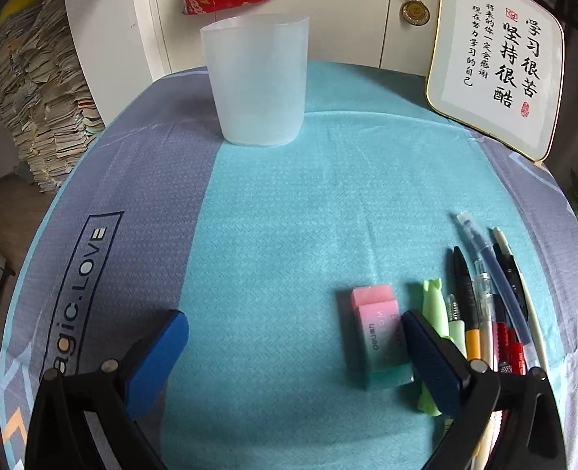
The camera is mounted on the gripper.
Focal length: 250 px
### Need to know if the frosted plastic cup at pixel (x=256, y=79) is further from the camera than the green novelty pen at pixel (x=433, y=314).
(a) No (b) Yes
(b)

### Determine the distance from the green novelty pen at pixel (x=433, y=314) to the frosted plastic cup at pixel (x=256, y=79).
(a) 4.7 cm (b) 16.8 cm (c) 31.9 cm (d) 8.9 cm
(b)

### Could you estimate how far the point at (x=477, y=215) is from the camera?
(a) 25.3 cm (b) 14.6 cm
(b)

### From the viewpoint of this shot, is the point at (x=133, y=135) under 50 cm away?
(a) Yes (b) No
(a)

